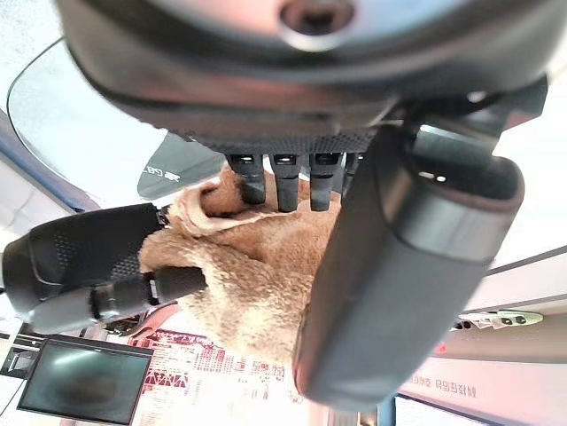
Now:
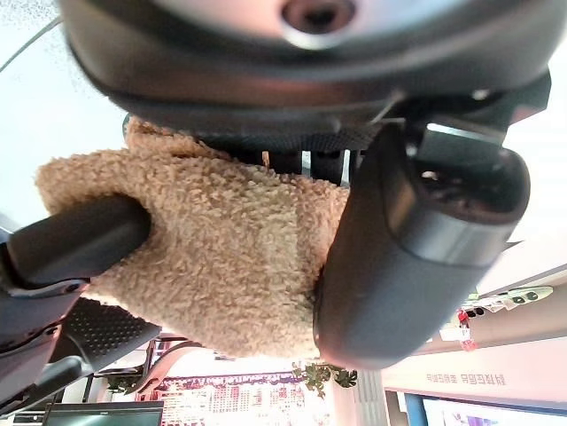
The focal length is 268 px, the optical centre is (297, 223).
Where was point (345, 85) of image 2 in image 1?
on the gripper
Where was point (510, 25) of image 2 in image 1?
on the gripper
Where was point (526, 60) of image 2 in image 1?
on the gripper
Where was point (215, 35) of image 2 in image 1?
on the gripper
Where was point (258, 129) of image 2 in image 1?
on the gripper
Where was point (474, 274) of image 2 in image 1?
on the gripper
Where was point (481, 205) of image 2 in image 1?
on the gripper
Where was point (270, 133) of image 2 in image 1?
on the gripper
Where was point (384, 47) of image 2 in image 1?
on the gripper
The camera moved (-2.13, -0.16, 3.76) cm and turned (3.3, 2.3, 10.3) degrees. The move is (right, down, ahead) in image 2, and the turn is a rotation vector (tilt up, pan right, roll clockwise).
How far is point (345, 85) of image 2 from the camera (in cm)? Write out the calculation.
In image 1: it moves with the camera, so can't triangulate
Depth ~ 5.3 cm
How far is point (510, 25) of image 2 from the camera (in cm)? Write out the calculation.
In image 1: it moves with the camera, so can't triangulate
Depth ~ 4.4 cm
